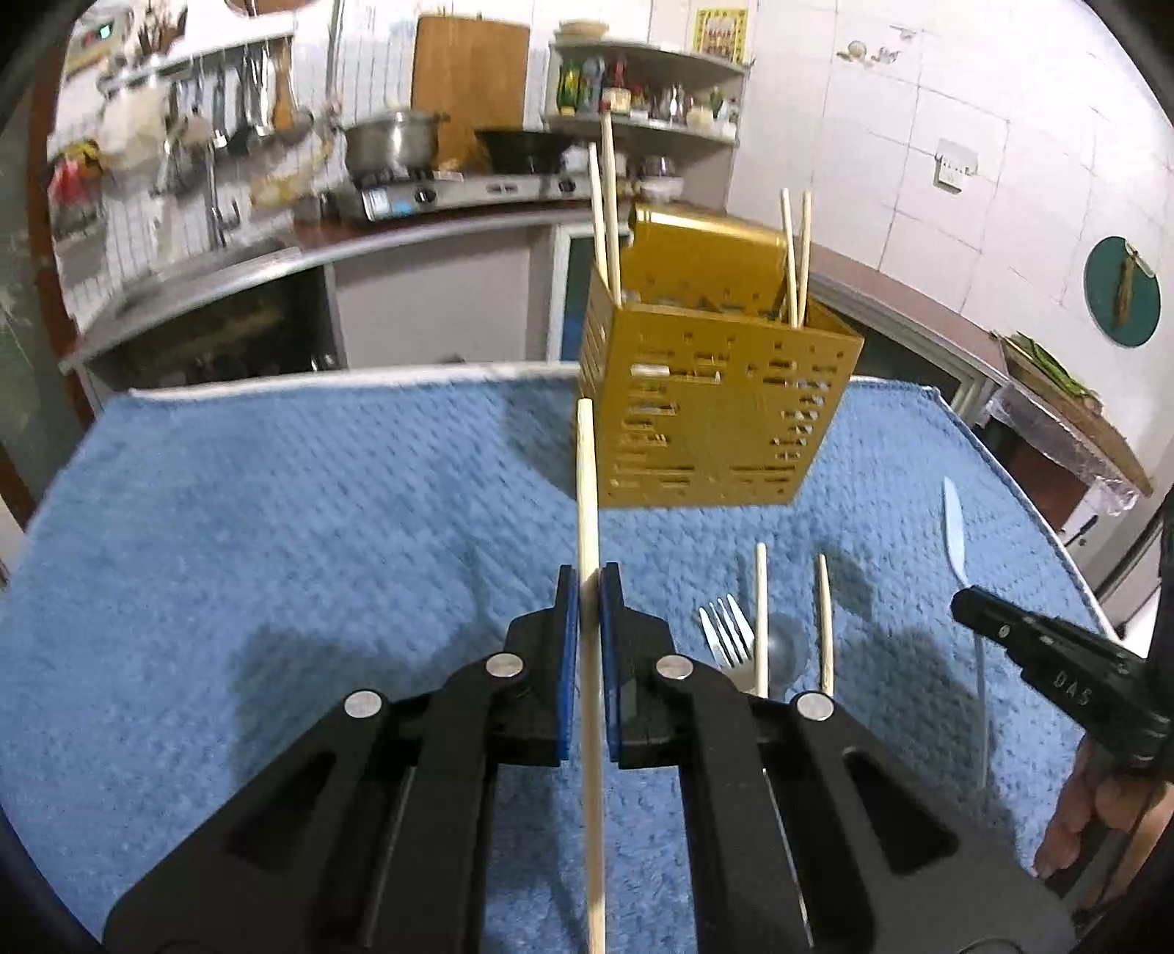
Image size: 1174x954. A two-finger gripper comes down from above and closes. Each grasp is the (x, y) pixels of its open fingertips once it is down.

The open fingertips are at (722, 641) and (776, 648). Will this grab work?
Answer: Yes

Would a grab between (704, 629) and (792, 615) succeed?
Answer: Yes

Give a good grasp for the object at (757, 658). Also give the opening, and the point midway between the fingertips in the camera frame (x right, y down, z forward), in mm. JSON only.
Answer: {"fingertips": [[726, 617], [777, 625]], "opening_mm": 31, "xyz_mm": [88, 81, 220]}

